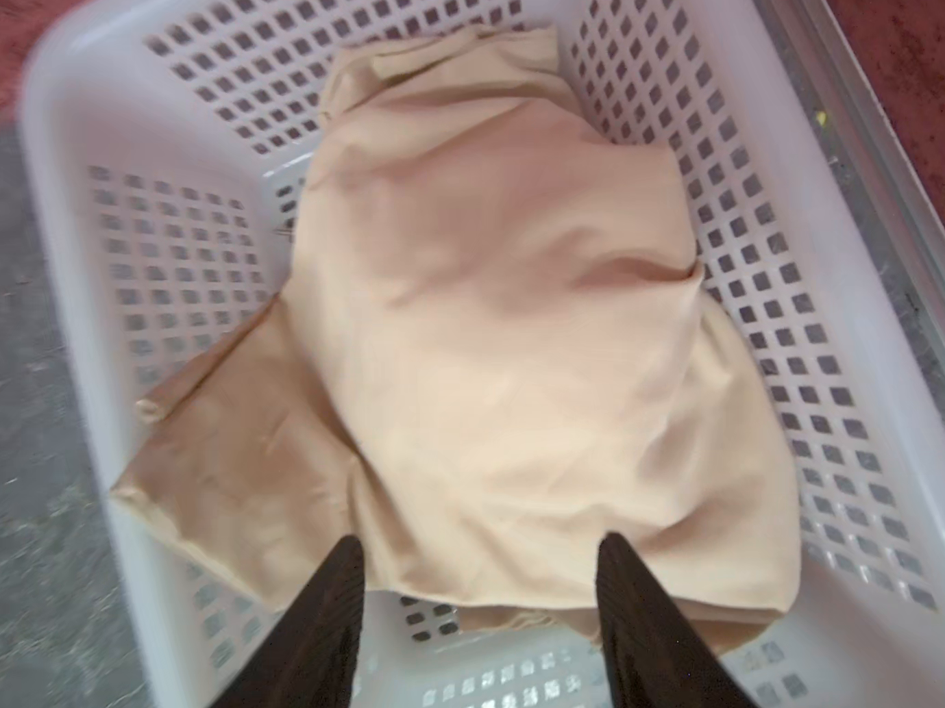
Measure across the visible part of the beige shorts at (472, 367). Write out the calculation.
Actual size ≈ 27.0 cm
Opposite edges: (450, 605), (505, 30)
Size in pixels = sqrt((505 - 450)^2 + (605 - 30)^2) = 578 px
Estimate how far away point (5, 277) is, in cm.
30.5
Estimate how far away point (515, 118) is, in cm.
20.8
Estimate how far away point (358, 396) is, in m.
0.221
